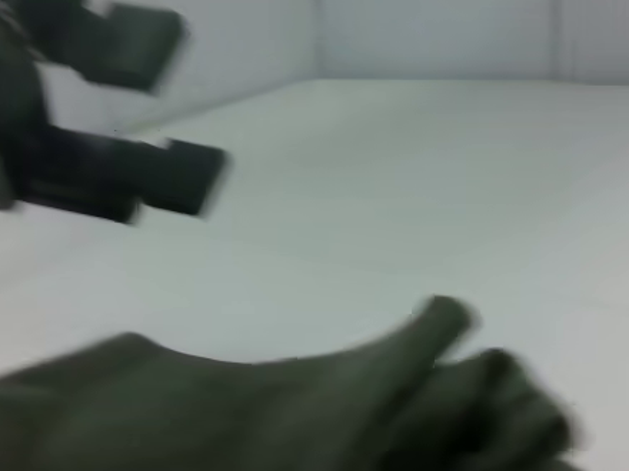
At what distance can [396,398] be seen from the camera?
0.314 m

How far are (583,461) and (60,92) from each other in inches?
32.65

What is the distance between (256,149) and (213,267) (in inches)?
13.84

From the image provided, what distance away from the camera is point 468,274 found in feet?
1.779

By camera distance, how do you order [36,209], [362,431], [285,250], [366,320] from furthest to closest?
[36,209]
[285,250]
[366,320]
[362,431]

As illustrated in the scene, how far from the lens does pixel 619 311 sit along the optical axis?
0.474 metres

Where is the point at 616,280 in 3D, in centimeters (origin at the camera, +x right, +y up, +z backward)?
(17.7, -2.6, -51.3)

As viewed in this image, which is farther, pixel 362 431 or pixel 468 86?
pixel 468 86

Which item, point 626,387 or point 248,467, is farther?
point 626,387

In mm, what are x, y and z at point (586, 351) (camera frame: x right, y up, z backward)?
(135, -58, -435)

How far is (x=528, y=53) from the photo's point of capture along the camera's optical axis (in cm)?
110.0

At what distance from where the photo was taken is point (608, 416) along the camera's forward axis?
380 mm

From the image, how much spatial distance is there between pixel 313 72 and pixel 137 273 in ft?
2.647

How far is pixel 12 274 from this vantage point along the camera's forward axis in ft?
2.062

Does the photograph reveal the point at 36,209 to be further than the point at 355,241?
Yes

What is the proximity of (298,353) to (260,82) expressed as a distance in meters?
0.872

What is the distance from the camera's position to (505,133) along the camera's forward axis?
882mm

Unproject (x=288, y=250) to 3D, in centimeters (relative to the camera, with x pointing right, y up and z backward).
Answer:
(-1.9, -1.1, -61.7)

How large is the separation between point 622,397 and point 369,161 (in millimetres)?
467

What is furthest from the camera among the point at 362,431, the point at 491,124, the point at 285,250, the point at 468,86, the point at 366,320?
the point at 468,86

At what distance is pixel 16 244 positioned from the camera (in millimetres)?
695

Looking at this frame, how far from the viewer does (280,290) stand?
54.9cm

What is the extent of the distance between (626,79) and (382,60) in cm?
35.9
